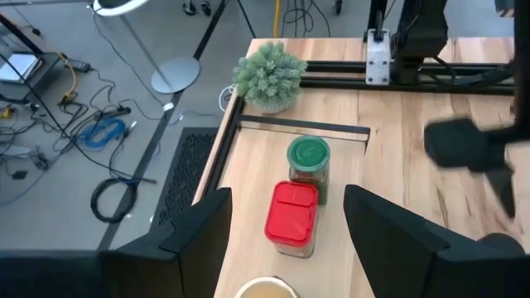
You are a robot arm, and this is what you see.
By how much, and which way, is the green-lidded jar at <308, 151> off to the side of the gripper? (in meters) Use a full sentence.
The sideways correction needed to align the end effector with the green-lidded jar at <308, 151> is 0.032 meters right.
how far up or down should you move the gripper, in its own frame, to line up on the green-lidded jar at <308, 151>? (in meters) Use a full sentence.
The up/down move of the end effector in its own frame that lines it up with the green-lidded jar at <308, 151> is 0.040 meters down.
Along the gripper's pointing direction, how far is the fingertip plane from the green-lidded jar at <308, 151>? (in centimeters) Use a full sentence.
For the fingertips to be even with the green-lidded jar at <308, 151>, the arm must advance 16.6 centimeters.
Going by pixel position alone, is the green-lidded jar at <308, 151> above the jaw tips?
Yes.
